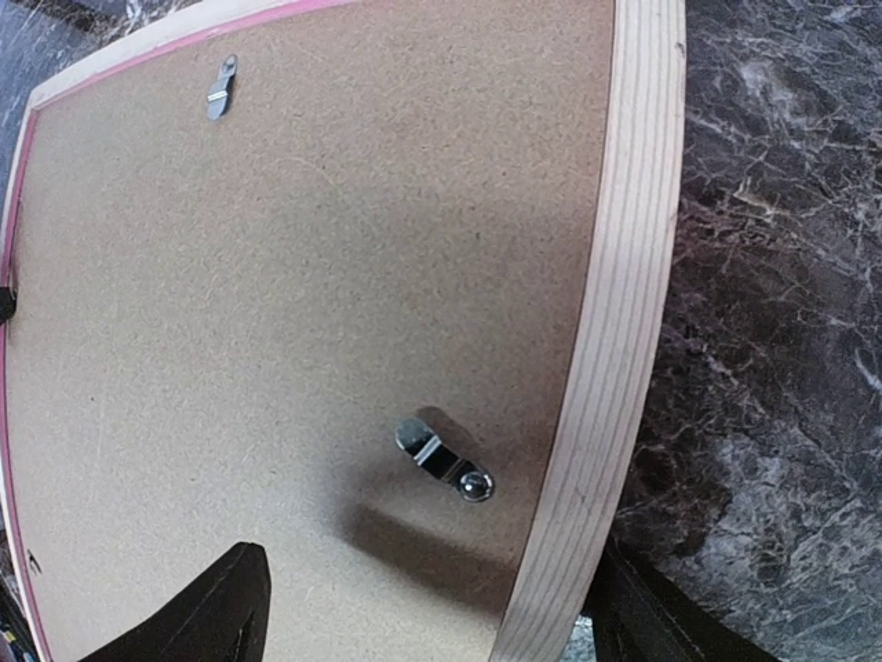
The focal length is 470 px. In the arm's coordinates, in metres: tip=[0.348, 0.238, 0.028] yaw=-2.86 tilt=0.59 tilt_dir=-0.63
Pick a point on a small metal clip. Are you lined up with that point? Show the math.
Small metal clip: at (418, 440)
Going straight down, the gripper lands at: (452, 547)
Gap right in the image ≈ -0.008 m
Gap up in the image ≈ 0.027 m
Image right, in the arm's axes = (cos(yaw), sin(yaw)) = (cos(-2.86), sin(-2.86)) = (-0.961, -0.278)
Image up, in the arm's axes = (-sin(yaw), cos(yaw)) = (0.278, -0.961)
Move = gap right × image right + gap up × image up = -0.008 × (-0.961, -0.278) + 0.027 × (0.278, -0.961) = (0.015, -0.024) m
Target = tip + move = (0.348, 0.238) + (0.015, -0.024) = (0.363, 0.214) m
Distance to move = √(0.015² + (-0.024)²) = 0.028 m
Lined up (within 0.02 m)? 0.028 ≥ 0.02, so no
